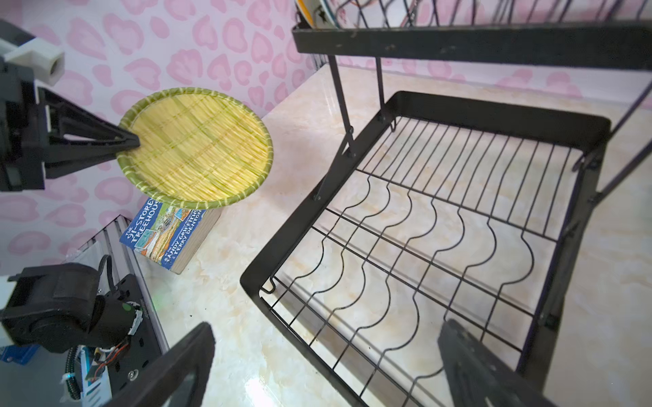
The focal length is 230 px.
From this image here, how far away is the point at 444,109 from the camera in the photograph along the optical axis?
386 millimetres

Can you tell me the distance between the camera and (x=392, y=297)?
292mm

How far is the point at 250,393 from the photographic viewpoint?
0.281 m

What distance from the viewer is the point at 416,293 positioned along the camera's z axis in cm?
28.3

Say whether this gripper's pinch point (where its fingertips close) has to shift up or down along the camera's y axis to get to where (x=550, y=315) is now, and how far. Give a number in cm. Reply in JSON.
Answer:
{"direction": "down", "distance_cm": 3.7}

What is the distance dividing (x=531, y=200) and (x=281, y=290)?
1.208 ft

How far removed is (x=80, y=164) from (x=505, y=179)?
0.523m

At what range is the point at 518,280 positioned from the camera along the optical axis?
0.863 ft

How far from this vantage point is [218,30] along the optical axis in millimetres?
574

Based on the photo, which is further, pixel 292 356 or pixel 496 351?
pixel 292 356

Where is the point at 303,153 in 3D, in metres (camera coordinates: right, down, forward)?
(-0.047, -0.108, 0.515)

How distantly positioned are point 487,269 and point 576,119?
214 millimetres

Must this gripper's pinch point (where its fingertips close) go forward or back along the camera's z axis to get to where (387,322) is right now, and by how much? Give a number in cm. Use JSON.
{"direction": "forward", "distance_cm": 18.4}

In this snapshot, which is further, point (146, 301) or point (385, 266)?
point (146, 301)

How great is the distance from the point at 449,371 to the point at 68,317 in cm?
42.0

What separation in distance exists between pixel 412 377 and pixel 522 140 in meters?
0.366

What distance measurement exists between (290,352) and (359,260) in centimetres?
14.3

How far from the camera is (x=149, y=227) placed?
481 millimetres

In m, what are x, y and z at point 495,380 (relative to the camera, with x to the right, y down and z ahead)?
(0.047, 0.045, 0.062)

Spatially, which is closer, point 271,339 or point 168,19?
point 271,339

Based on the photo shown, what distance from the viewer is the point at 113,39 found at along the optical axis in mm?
463

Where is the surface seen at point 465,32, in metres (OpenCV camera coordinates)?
(0.081, -0.093, 0.131)

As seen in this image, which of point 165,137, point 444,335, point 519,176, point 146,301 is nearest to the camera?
point 444,335

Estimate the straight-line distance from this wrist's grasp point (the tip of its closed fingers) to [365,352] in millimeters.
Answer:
213

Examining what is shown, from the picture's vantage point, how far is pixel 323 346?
0.937 feet

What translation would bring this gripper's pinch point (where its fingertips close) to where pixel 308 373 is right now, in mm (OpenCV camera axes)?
(-18, 140, 181)

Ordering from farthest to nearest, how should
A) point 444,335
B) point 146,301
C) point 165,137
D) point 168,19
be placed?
point 168,19
point 146,301
point 165,137
point 444,335
